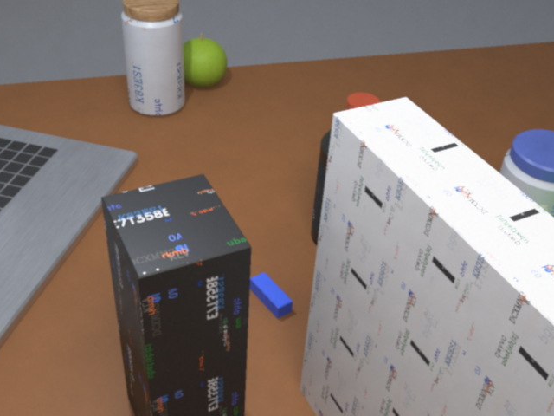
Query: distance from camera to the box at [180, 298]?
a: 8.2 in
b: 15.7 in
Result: b
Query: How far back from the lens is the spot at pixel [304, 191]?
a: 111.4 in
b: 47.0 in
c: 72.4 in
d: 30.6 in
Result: d
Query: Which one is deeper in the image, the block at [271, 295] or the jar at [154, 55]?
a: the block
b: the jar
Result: b
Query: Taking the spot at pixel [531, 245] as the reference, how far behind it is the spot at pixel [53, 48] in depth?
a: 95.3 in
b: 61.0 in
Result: a
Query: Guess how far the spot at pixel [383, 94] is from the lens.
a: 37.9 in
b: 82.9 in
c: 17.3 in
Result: a
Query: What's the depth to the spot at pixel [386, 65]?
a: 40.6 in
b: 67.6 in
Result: a
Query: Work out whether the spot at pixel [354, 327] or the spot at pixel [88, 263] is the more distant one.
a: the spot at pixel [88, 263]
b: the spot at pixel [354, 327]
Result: a
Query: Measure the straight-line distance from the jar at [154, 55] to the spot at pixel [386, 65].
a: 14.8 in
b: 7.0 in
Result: a
